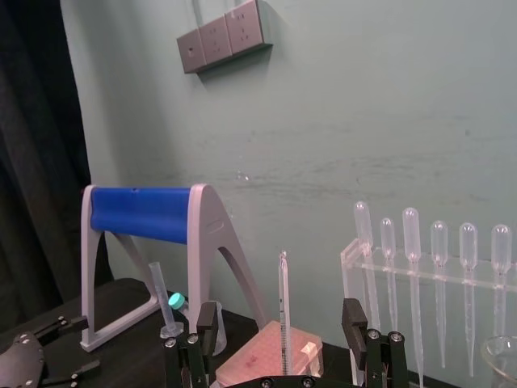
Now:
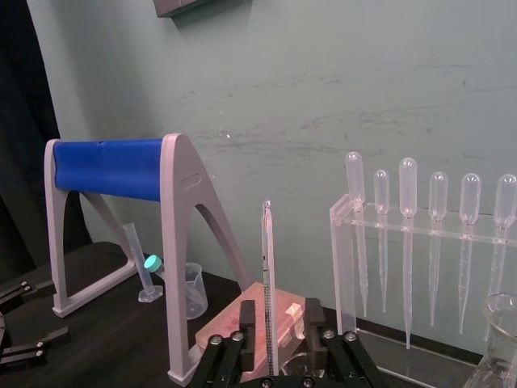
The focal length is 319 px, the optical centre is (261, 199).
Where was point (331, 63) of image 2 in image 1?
[342, 113]
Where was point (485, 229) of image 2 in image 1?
[484, 273]
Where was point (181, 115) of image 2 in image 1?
[203, 158]
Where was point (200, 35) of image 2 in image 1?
[222, 88]
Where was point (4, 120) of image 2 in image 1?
[45, 165]
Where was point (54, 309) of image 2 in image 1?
[82, 343]
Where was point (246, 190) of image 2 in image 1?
[264, 229]
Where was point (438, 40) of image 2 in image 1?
[439, 93]
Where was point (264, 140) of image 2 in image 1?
[280, 182]
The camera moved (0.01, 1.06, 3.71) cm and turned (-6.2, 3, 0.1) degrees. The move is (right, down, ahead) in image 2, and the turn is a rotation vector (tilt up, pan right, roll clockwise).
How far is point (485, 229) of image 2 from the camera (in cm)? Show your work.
In image 1: (484, 273)
Lens distortion: small
Corrected for the turn = (484, 273) rotated by (6.2, -3, -0.1) degrees = (456, 235)
Parallax in x = 456 - 485 = -29 px
Pixels from centre = 456 - 261 = 195 px
Depth = (focal length × move right - pixels from centre × move ahead) / parallax = (319 × 0.01 - 195 × 3.71) / (-29) = (3.19 - 723.45) / (-29) = -720.26 / (-29) = 24.8 cm
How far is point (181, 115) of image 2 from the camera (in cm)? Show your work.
In image 1: (203, 158)
Lens distortion: small
Corrected for the turn = (203, 158) rotated by (6.2, -3, -0.1) degrees = (184, 122)
Parallax in y = 122 - 115 = 7 px, too small to triangulate
Depth by eye ≈ 85.8 cm
